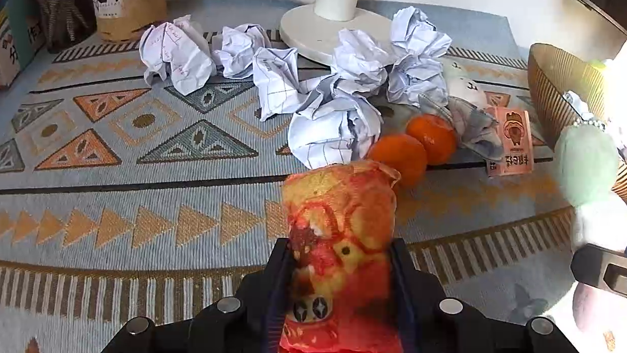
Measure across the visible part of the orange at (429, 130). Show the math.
Actual span ~ 3.9 cm
Edge pixels: (418, 115), (449, 158)
Apparent span = sqrt((449 - 418)**2 + (158 - 115)**2) = 53 px
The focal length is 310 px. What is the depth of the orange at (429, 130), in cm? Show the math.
Depth = focal length * actual span / apparent span = 310 * 3.9 / 53 = 22.8 cm
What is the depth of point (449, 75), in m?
0.279
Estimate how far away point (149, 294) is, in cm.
13.0
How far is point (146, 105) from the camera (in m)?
0.218
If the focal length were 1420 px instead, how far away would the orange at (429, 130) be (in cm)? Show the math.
Depth = focal length * actual span / apparent span = 1420 * 3.9 / 53 = 104.5 cm
